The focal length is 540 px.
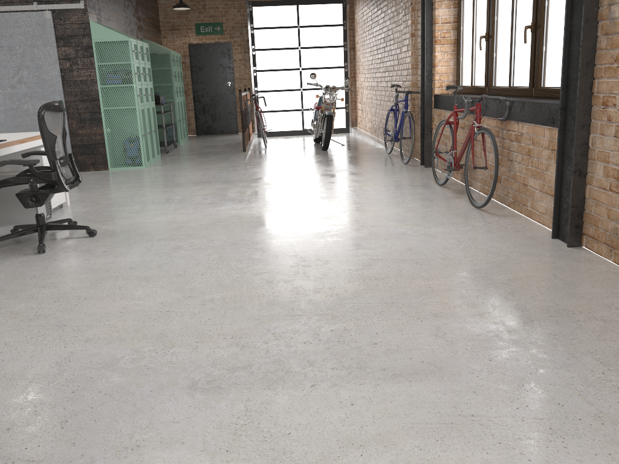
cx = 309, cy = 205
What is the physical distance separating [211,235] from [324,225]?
35.8 inches

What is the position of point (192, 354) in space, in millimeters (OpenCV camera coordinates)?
(-512, 654, 2343)

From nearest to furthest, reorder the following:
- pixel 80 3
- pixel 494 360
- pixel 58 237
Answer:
pixel 494 360 → pixel 58 237 → pixel 80 3

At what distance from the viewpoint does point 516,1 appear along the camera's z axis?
4828mm

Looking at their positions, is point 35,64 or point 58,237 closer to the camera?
point 58,237

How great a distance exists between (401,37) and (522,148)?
430cm

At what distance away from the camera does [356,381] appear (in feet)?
6.80

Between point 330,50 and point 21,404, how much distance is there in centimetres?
1152

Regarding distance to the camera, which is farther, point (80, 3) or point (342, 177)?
point (80, 3)

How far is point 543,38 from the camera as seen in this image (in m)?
4.39

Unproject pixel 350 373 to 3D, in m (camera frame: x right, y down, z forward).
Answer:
(0.16, 0.67, 2.13)

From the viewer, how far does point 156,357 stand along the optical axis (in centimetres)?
233

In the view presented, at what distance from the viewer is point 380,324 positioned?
2.55 metres

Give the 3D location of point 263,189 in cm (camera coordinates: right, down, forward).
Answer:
(-50, -17, 591)

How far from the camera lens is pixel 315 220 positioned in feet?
14.7

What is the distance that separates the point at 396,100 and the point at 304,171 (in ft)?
4.98

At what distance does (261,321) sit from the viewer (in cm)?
264

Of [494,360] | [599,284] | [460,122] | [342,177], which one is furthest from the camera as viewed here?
[342,177]

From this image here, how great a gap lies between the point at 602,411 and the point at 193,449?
138cm

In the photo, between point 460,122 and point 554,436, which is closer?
point 554,436

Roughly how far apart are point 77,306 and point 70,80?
18.3ft

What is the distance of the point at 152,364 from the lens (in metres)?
2.27

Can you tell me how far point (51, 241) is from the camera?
4231 mm
